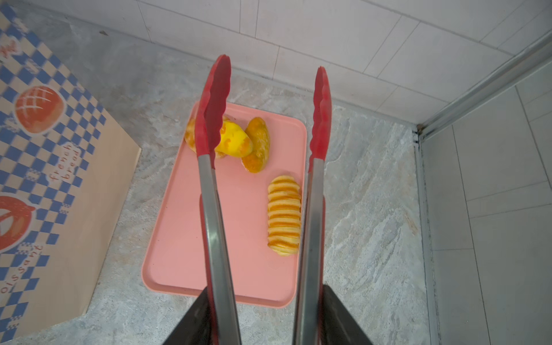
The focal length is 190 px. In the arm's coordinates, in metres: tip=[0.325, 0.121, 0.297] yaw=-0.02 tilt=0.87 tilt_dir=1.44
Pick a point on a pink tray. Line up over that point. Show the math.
Pink tray: pixel (173, 267)
Spot straight below the gripper: (242, 280)
Error right in the picture ≈ -0.120 m
Error up in the picture ≈ 0.020 m
Picture right, in the arm's axes = (cos(yaw), sin(yaw)) = (cos(-0.02), sin(-0.02)) = (1.000, -0.020)
Picture up, in the arm's axes = (-sin(yaw), cos(yaw)) = (0.020, 1.000)
Move = error right * picture right + error up * picture up = -0.120 * (1.000, -0.020) + 0.020 * (0.020, 1.000) = (-0.120, 0.022) m
Goal = tip + move = (0.325, 0.121) + (-0.120, 0.022) = (0.205, 0.143) m
Distance to move = sqrt((-0.120)^2 + 0.022^2) = 0.122 m
Lined up already (within 0.02 m)? 0.122 >= 0.02, so no
